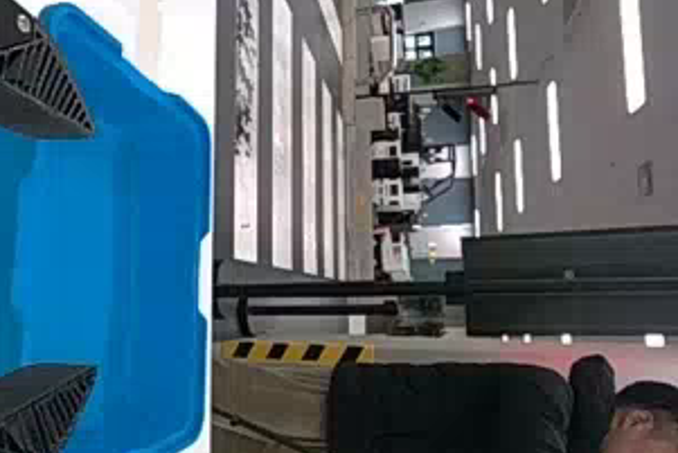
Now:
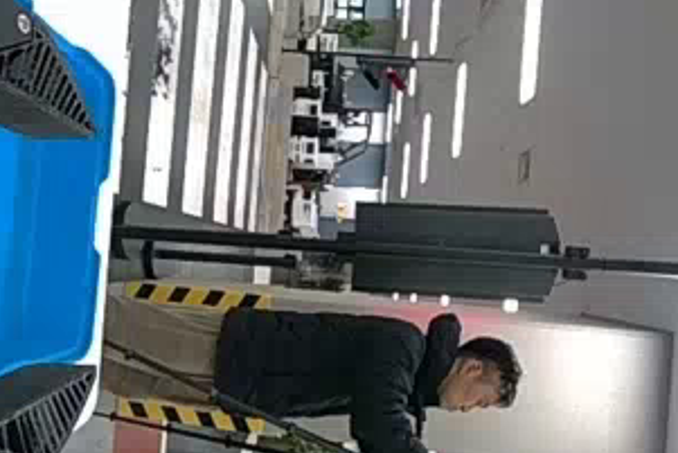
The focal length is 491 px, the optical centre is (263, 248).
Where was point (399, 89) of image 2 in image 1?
[483, 118]
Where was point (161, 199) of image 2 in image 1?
[251, 255]
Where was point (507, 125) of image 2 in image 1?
[616, 138]
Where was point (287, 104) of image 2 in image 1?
[365, 149]
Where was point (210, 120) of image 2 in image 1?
[292, 172]
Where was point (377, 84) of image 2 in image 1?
[458, 117]
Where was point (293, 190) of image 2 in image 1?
[381, 234]
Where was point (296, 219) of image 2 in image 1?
[386, 264]
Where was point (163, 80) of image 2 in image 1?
[244, 138]
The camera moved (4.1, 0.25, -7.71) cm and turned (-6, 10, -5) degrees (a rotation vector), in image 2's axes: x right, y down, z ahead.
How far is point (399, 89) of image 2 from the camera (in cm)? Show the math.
Match in image 1: (483, 118)
Lens distortion: small
Without the rotation = (483, 118) rotated by (6, -10, 5) degrees = (404, 87)
Disparity in x = 404 - 399 = 5 px, too small to triangulate
Estimated depth ~ 671.5 cm
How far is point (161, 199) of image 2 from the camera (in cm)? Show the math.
Match in image 1: (251, 255)
Lens distortion: small
Without the rotation = (251, 255) rotated by (6, -10, 5) degrees = (165, 198)
Disparity in x = 165 - 161 = 4 px, too small to triangulate
Estimated depth ~ 307.9 cm
